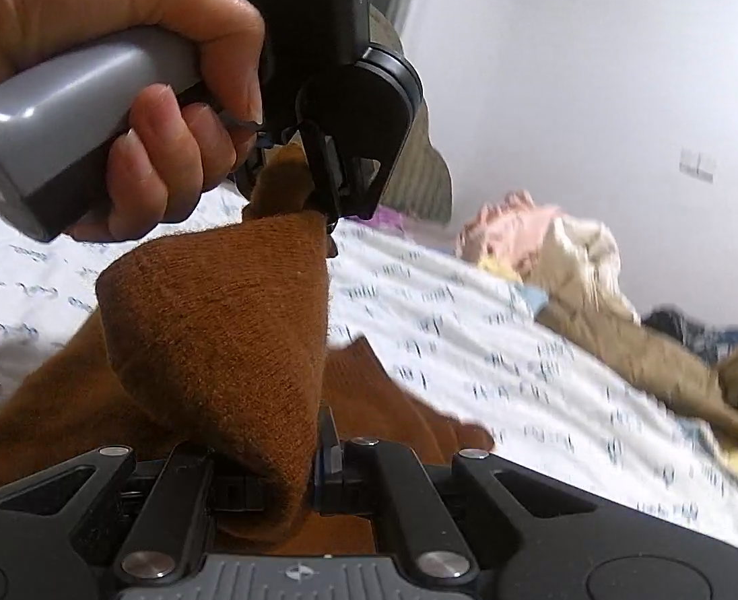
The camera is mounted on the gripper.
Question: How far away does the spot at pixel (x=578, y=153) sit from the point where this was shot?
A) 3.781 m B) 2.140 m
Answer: B

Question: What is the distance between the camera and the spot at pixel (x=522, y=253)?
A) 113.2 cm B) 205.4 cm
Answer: A

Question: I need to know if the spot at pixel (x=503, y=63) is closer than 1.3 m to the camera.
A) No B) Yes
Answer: A

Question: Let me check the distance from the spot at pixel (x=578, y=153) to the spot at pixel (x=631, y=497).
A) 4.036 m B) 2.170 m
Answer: B

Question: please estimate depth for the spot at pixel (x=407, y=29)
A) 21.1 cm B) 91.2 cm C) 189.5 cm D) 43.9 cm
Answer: C

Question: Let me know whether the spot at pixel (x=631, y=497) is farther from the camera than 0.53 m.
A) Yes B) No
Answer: B

